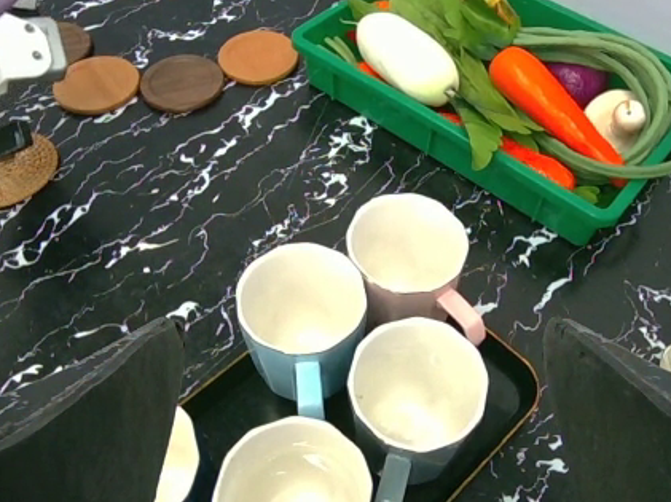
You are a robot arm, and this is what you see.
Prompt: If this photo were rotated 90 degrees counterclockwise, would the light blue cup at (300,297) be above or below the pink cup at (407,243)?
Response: Below

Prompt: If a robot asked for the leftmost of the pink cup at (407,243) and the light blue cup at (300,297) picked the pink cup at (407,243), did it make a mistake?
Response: Yes

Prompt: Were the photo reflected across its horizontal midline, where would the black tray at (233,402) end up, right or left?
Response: Left

